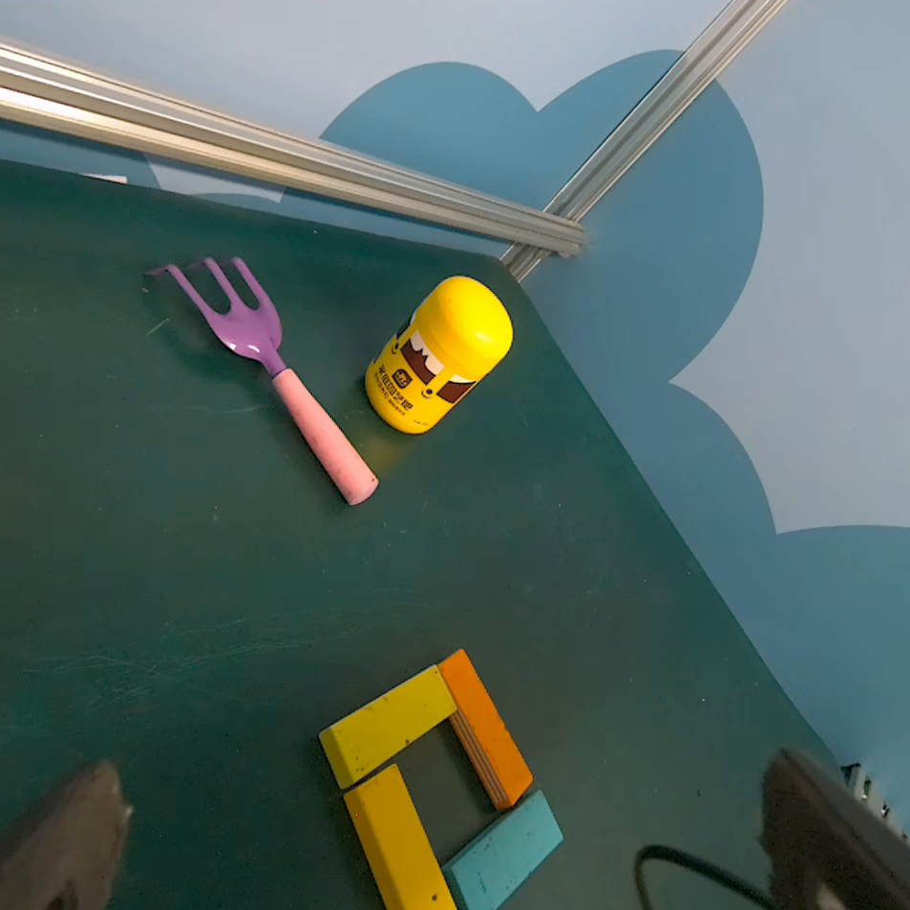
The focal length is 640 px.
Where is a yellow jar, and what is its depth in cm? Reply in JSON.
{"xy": [455, 336], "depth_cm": 45.3}
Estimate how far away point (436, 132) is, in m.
0.609
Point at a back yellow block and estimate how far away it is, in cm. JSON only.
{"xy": [371, 736], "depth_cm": 34.2}
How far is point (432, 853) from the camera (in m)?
0.330
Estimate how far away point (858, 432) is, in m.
0.658
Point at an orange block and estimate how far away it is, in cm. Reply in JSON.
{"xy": [481, 728], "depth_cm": 39.1}
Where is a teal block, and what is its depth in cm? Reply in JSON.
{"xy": [519, 840], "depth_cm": 36.7}
